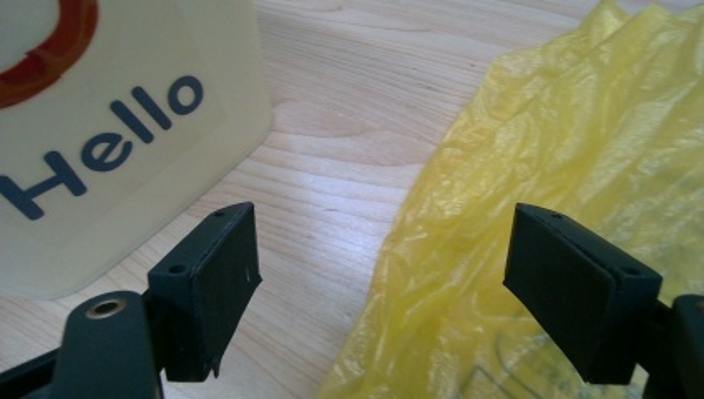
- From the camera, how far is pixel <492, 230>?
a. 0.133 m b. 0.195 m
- a. 0.133 m
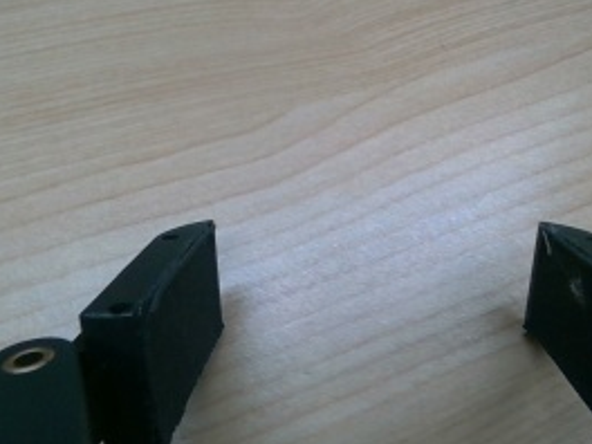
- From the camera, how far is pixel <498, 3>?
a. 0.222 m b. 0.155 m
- b. 0.155 m
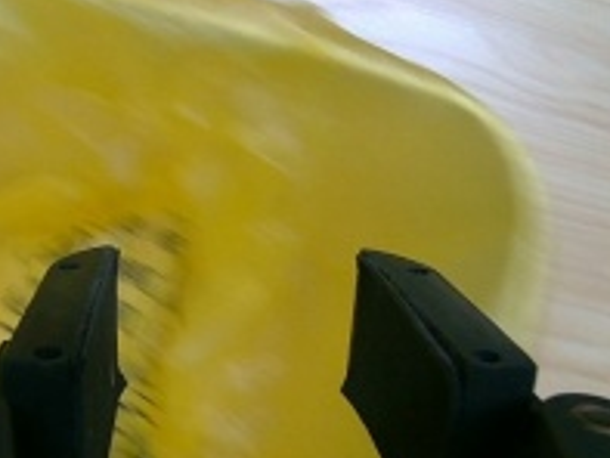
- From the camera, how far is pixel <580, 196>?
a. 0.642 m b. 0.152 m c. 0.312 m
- c. 0.312 m
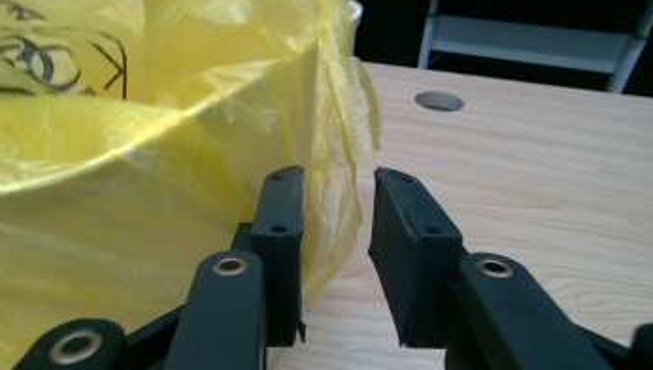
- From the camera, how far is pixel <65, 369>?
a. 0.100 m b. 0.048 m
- b. 0.048 m
